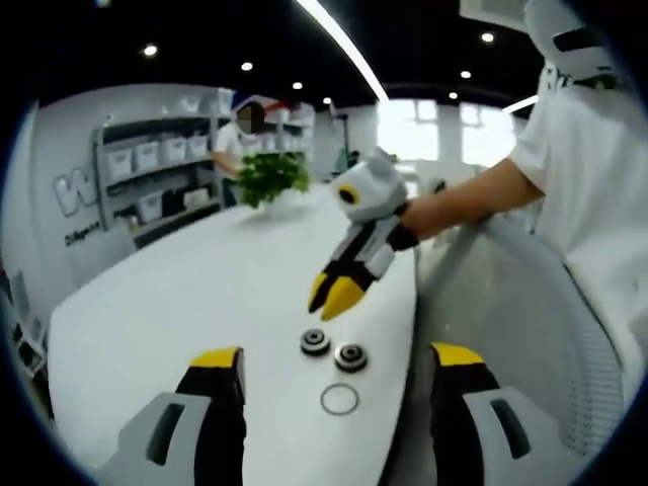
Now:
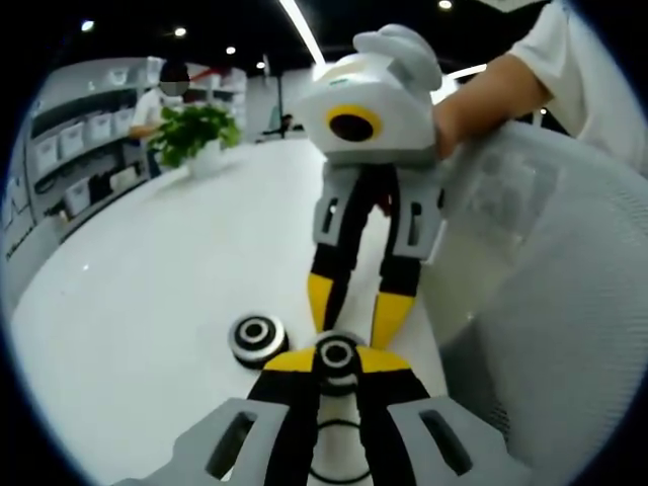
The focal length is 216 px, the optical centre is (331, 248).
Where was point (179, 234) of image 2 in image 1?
[264, 271]
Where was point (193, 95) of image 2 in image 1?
[265, 128]
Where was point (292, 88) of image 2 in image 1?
[357, 125]
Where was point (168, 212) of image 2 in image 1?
[252, 249]
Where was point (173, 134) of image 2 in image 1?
[254, 181]
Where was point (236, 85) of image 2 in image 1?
[304, 120]
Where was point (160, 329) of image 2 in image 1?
[254, 330]
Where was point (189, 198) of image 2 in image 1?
[269, 240]
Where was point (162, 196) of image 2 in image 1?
[243, 231]
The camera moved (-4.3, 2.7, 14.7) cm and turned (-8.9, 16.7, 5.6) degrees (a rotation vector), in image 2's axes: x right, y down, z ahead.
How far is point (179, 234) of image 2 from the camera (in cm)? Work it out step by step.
In image 1: (264, 271)
Lens distortion: too large to triangulate
Estimated depth ≈ 29.9 cm
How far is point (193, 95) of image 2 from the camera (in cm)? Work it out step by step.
In image 1: (265, 128)
Lens distortion: too large to triangulate
Estimated depth ≈ 212.2 cm
